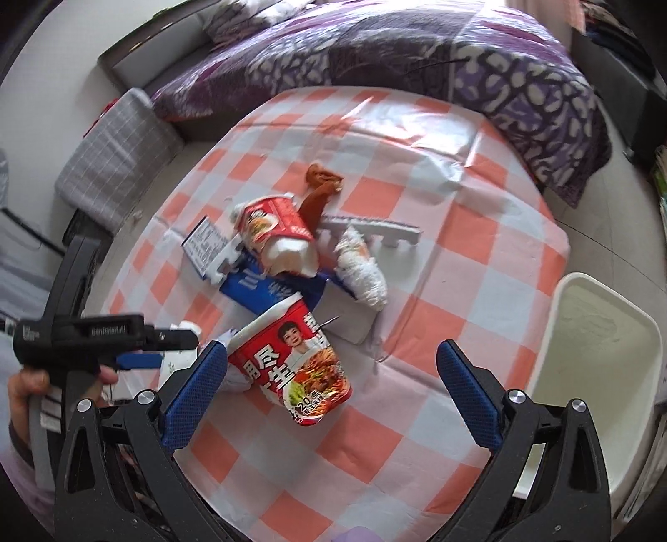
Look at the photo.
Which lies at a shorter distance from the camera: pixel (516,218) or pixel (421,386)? pixel (421,386)
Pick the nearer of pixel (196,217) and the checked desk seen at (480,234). checked desk seen at (480,234)
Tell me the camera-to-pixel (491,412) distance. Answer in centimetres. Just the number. 6.3
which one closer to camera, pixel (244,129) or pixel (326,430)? pixel (326,430)
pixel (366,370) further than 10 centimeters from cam yes
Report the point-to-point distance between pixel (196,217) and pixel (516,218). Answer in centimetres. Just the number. 43.7
